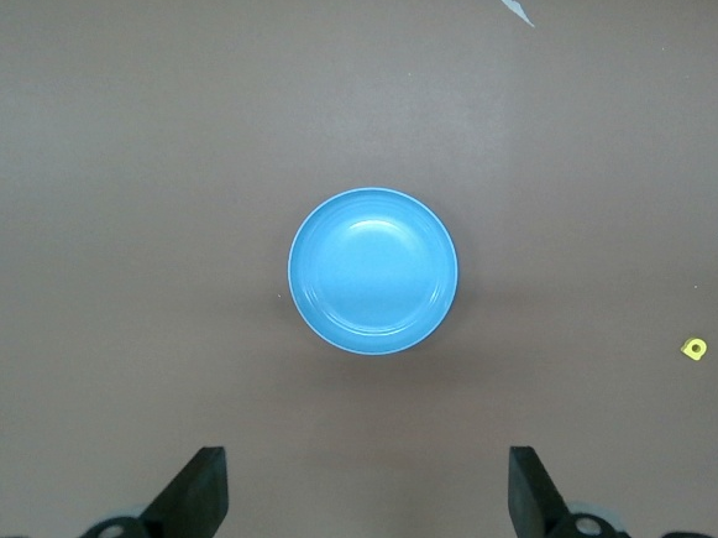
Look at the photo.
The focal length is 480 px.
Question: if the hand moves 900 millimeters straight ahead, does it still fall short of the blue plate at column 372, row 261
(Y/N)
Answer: N.

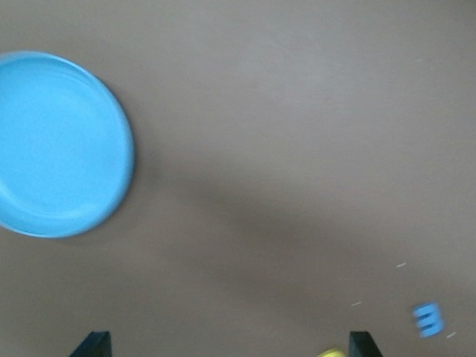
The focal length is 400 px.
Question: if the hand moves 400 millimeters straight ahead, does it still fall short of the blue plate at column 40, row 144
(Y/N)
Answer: N.

